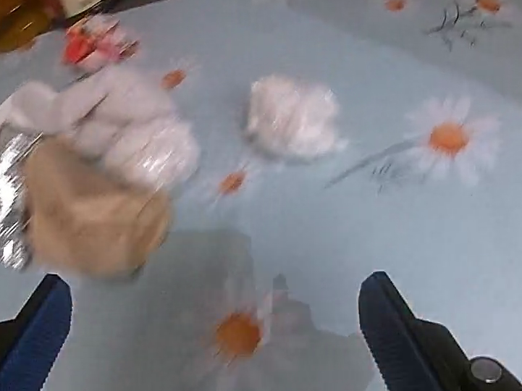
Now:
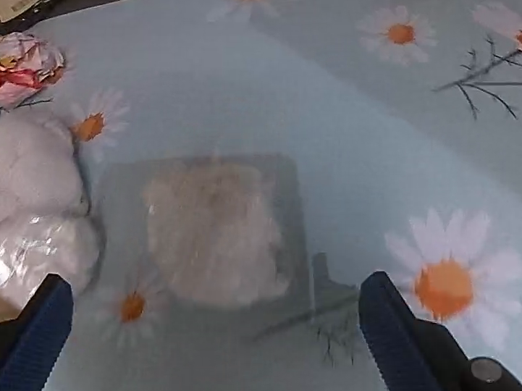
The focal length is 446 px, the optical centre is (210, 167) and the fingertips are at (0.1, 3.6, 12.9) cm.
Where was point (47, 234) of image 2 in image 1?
[170, 127]
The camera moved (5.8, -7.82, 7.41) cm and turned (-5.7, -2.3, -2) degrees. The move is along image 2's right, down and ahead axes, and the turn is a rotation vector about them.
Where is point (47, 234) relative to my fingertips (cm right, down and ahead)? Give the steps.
Same point in image 1: (170, 127)
Lens distortion: small
With the camera's turn undone = (170, 127) rotated by (5.7, 2.3, 2) degrees = (190, 81)
Parallax in y = 81 - 234 = -153 px
Pixels from centre = 81 - 167 = -86 px
Depth = (focal length · move down - pixels from centre · move ahead) / parallax = (446 · (-7.82) - (-86) · 7.41) / (-153) = (-3487.72 - (-637.26)) / (-153) = -2850.46 / (-153) = 18.6 cm
Right of the camera ≈ -7.2 cm
Down from the camera ≈ 3.0 cm
Offset = (right, down, depth) - fingertips = (-7.2, 3.0, 18.6) - (0.1, 3.6, 12.9) = (-7.3, -0.6, 5.7) cm
Between the fingers? no
